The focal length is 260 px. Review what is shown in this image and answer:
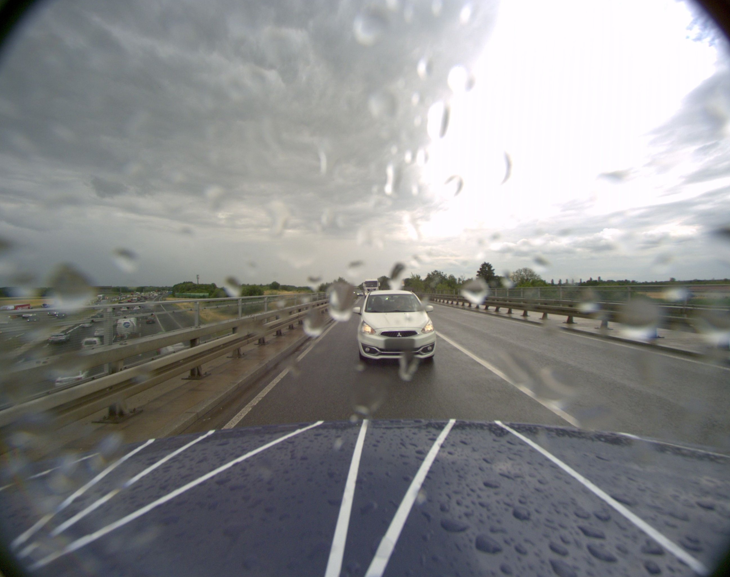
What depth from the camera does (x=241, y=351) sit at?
526 centimetres

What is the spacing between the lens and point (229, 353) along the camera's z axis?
4848mm

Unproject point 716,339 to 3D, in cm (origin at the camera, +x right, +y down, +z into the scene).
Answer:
(704, 103, 508)

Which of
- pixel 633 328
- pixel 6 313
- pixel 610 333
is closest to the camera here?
pixel 633 328

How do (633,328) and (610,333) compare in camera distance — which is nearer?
(633,328)

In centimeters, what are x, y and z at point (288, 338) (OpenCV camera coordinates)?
(-252, 164, 844)

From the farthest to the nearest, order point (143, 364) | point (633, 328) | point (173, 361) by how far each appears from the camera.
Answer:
point (633, 328)
point (173, 361)
point (143, 364)

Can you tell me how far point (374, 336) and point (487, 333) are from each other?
5.77 metres

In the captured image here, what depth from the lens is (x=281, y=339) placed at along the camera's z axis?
8241mm

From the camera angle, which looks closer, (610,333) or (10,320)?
(610,333)

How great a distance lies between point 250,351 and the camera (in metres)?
6.61

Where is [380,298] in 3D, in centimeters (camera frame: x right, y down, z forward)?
(41, 27, 687)

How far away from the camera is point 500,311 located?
1536cm

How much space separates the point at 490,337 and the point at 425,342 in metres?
4.20

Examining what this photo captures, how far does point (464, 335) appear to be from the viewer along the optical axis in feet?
28.2

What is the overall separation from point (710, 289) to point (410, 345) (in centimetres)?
1002

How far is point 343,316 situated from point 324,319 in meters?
2.16

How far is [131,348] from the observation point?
4254 mm

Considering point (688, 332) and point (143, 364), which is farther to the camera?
point (688, 332)

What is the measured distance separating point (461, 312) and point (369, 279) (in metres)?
31.6

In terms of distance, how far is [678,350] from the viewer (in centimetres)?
586

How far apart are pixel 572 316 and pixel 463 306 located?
10.9 metres

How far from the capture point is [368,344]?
5275mm
